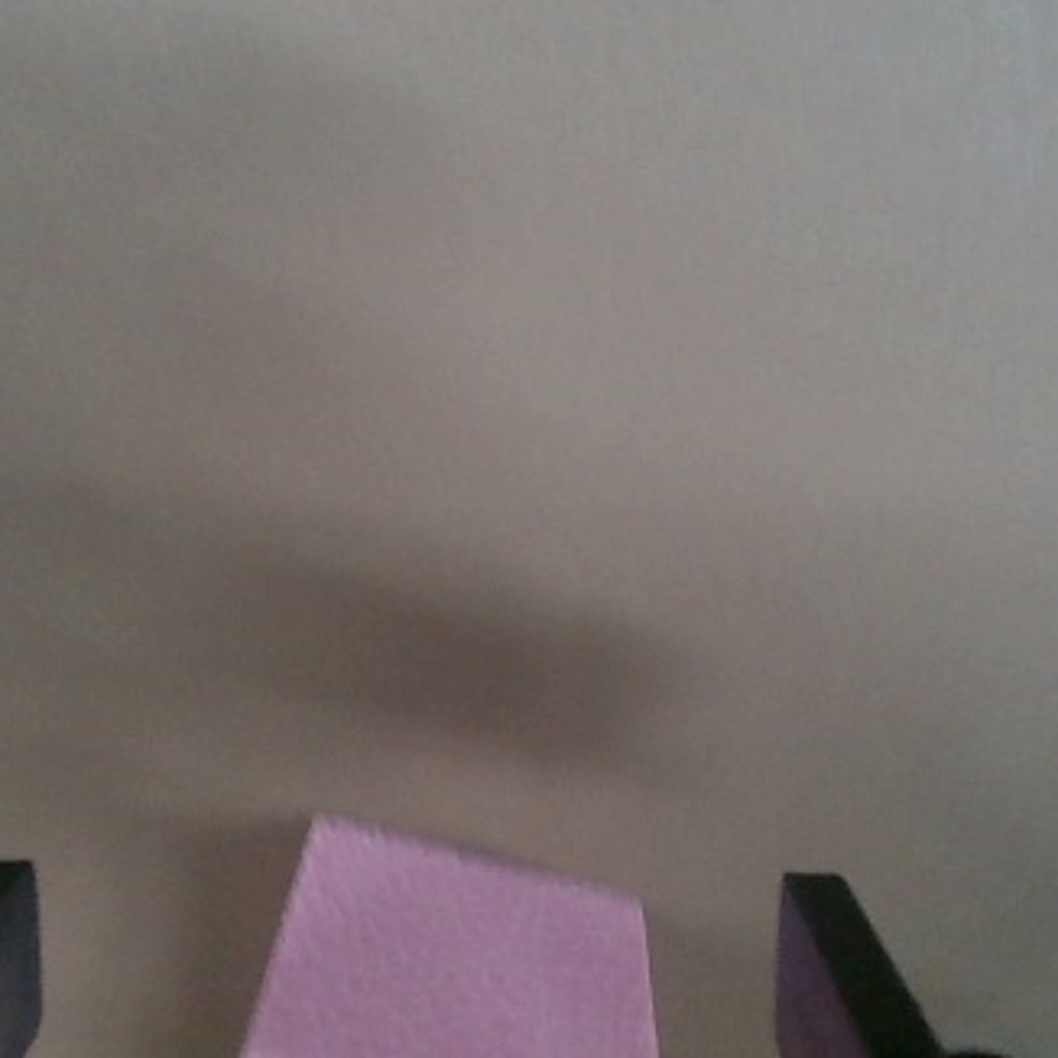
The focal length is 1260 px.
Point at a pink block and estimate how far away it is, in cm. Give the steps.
Position in the image: (452, 1023)
Endpoints: (251, 1020), (653, 1020)
Size in pixels = 653 − 251 = 402 px
True size ≈ 5.9 cm
Distance = focal length × true size ÷ size in pixels = 1260 × 5.9 ÷ 402 = 18.5 cm
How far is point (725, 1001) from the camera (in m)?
0.226
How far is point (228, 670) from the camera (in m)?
0.214
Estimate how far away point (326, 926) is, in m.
0.194
